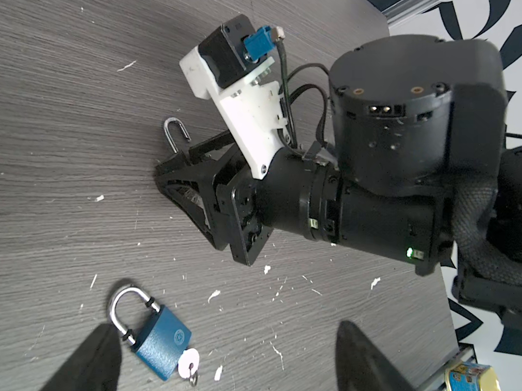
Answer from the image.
Q1. which direction should the robot hand go, and how much, to face the silver key at x=189, y=364 straight on
[meters]
A1. 0.025 metres left, 0.175 metres down

Q2. Forward gap along the tool axis between gripper tips and the silver key at x=189, y=364 (meters)?
A2. 0.107 metres

